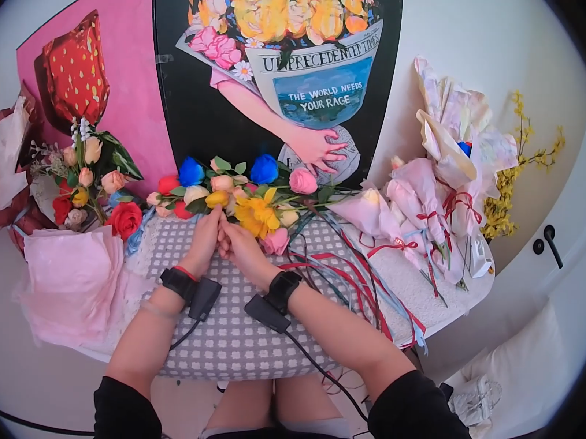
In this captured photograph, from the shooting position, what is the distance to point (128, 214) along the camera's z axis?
0.399 meters

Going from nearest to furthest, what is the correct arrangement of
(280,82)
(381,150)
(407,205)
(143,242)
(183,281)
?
1. (183,281)
2. (280,82)
3. (143,242)
4. (407,205)
5. (381,150)

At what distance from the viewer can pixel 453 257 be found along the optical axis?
402 millimetres

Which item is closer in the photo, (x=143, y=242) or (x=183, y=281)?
(x=183, y=281)

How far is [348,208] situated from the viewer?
1.541ft

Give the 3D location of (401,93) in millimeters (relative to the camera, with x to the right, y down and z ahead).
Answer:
(250, -278, 402)

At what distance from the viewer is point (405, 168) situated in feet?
1.518

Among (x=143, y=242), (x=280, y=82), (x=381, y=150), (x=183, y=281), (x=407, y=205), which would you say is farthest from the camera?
(x=381, y=150)

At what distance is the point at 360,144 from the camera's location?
19.25 inches

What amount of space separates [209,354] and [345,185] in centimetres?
48.1

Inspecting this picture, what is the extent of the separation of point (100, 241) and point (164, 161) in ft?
0.743

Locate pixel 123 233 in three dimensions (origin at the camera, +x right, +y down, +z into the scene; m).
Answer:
(-0.356, 0.033, 0.375)

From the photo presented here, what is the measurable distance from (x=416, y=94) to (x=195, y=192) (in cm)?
55.1

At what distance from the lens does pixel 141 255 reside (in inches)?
15.08

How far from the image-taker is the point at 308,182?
0.440m

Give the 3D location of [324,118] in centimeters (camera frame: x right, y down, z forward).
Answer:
(6.7, -20.6, 42.6)

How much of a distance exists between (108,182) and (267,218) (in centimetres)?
31.0

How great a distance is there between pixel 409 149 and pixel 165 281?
62.9cm

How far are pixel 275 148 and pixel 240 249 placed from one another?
23.6cm

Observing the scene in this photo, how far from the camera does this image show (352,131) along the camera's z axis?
460 mm

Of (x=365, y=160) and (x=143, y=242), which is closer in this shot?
(x=143, y=242)

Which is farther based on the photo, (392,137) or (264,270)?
(392,137)

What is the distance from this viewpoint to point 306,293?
12.05 inches
